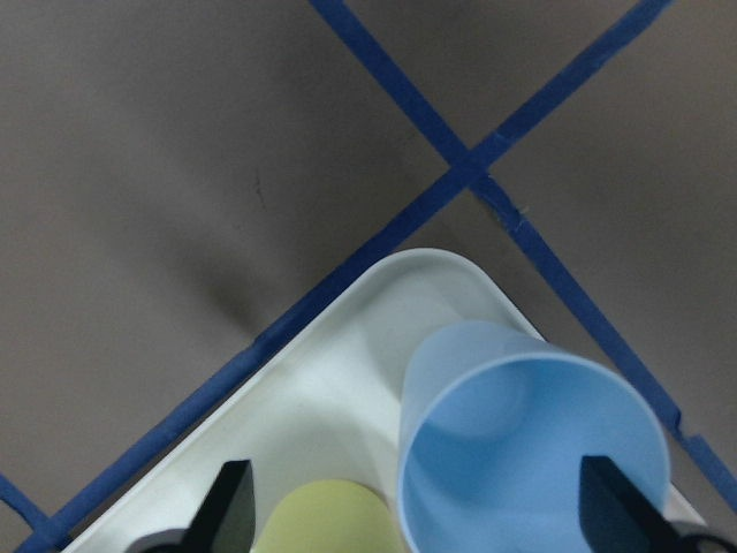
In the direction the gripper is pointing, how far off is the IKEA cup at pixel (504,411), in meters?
~0.066 m
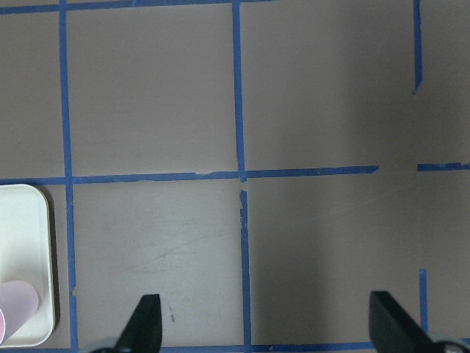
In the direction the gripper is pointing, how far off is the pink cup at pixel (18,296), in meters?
~0.260 m
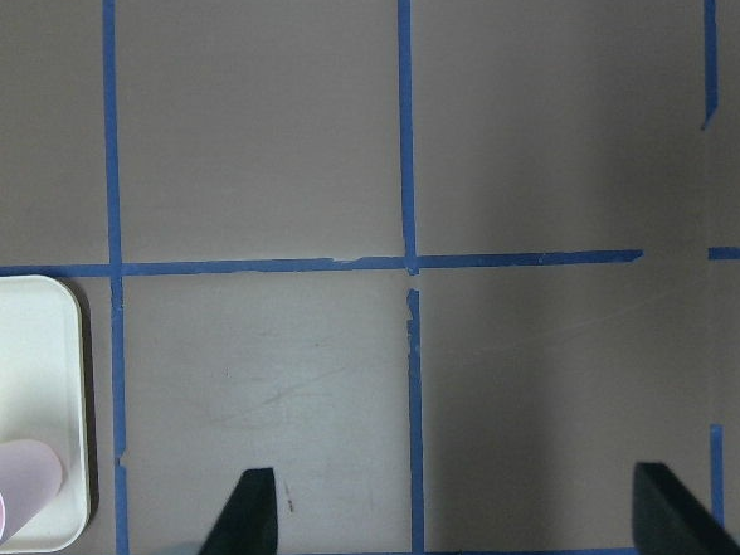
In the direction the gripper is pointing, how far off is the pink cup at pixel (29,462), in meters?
~0.266 m
